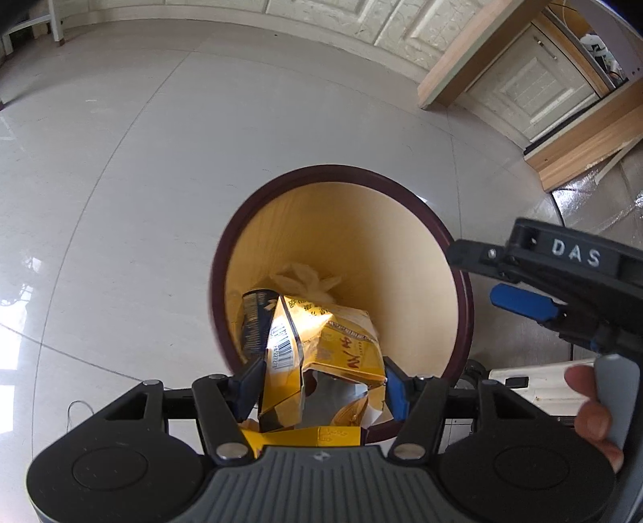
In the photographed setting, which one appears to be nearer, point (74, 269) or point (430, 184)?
point (74, 269)

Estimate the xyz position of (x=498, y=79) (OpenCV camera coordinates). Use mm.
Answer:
(566, -686, 648)

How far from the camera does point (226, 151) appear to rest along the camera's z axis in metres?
0.518

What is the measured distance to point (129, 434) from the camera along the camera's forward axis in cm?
5.8

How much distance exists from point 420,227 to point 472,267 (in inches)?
6.52

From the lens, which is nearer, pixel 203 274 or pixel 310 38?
pixel 203 274

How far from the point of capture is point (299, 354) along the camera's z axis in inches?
5.10

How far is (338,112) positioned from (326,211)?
46.2 centimetres

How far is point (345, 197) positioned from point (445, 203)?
46.4 centimetres

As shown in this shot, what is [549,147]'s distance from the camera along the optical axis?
761mm

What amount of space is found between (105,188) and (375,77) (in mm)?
775

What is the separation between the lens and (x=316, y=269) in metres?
0.462

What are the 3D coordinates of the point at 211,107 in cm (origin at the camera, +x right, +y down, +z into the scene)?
(-23.8, -40.7, 53.2)

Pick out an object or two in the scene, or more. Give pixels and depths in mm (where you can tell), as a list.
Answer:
- round bin (442, 237)
- crumpled yellow carton (338, 346): 133 mm
- crumpled white bag (306, 278): 453 mm
- dark blue can (253, 322): 412 mm

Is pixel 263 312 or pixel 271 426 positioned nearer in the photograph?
pixel 271 426

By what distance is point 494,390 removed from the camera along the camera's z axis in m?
0.085

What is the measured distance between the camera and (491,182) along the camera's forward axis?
75.2 centimetres

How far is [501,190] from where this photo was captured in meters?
0.760
